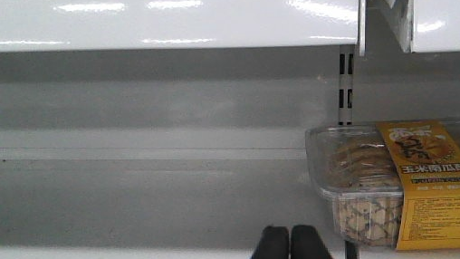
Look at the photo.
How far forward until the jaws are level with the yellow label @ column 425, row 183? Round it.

About 0.27 metres along the axis.

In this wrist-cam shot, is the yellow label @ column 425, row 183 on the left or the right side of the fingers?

For the yellow label @ column 425, row 183, it's right.

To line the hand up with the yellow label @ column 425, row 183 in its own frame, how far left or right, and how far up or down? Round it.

Move 0.13 metres to the right and 0.11 metres down.

